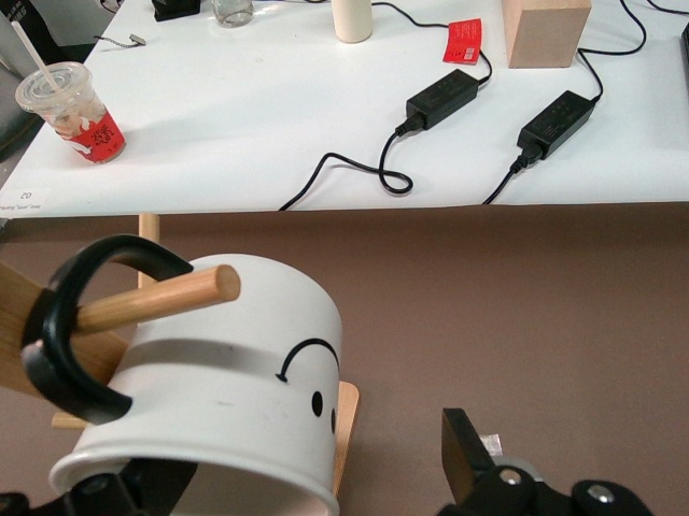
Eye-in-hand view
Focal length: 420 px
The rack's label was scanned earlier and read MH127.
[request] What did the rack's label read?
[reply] The rack's label read MH127.
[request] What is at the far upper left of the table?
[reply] It is a clear plastic drink cup with a straw and a red label.
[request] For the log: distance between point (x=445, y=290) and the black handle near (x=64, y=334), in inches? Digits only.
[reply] 15.4
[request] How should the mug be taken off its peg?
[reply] Grip it firmly and slide its handle along the peg until it is clear of the end.
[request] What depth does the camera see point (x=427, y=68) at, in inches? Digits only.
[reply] 26.2
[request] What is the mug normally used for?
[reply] Holding drinks
